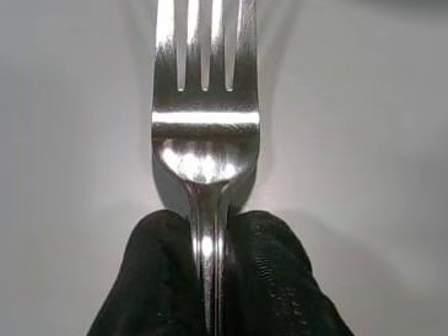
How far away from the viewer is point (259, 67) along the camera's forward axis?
130 mm

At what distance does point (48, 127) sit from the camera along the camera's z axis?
12.2 centimetres

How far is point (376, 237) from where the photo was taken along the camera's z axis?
0.364ft

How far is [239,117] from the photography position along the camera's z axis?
0.106 metres

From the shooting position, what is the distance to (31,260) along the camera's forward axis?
0.351 ft

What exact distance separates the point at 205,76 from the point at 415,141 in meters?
0.052

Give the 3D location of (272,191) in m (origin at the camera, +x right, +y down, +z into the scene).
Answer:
(0.011, 0.006, 0.116)

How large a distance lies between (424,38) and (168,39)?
6.8cm

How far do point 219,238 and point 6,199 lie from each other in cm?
5.5

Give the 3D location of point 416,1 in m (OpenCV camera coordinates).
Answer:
(0.051, -0.044, 0.142)

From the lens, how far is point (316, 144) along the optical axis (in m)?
0.121

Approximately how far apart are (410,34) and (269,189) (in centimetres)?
5.9

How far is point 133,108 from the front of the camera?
12.5cm

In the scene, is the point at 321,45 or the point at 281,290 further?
the point at 321,45

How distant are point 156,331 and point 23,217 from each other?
0.209ft

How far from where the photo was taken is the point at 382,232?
0.366 feet

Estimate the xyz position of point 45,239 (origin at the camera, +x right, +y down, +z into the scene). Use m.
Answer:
(-0.041, 0.016, 0.109)

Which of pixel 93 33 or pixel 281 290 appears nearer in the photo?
pixel 281 290

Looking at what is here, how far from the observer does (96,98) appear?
12.6cm

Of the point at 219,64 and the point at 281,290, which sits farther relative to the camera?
the point at 219,64
